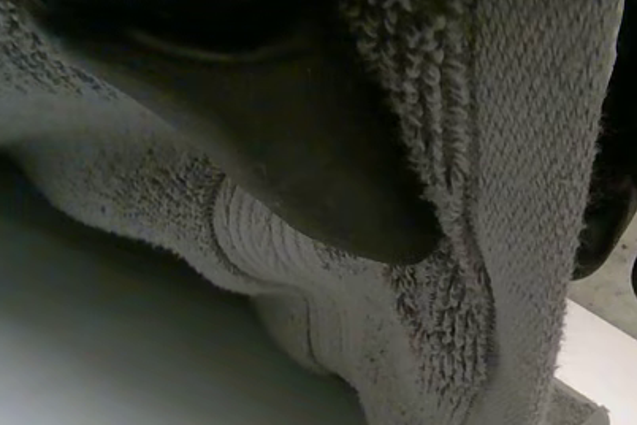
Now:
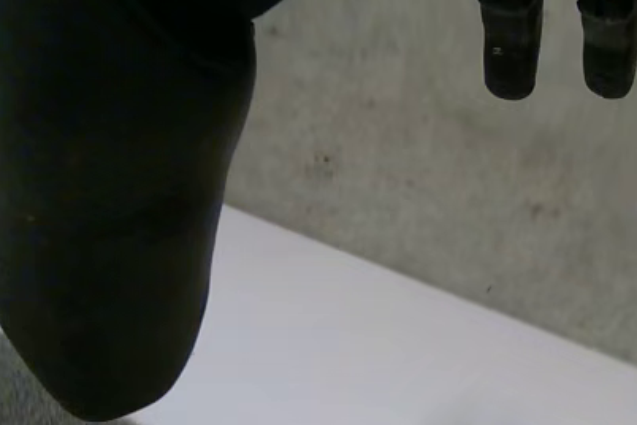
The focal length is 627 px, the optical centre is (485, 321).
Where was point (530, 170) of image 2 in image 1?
out of view
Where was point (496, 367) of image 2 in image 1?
out of view
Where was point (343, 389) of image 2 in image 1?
out of view
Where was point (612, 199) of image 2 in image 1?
out of view
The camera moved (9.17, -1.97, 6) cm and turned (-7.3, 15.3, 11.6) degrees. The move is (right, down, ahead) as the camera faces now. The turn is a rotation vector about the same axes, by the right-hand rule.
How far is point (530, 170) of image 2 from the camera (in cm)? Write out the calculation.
In image 1: out of view, so can't triangulate
Depth by eye ≈ 56.7 cm
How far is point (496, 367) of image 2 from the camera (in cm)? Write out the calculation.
In image 1: out of view, so can't triangulate
Depth by eye ≈ 49.2 cm
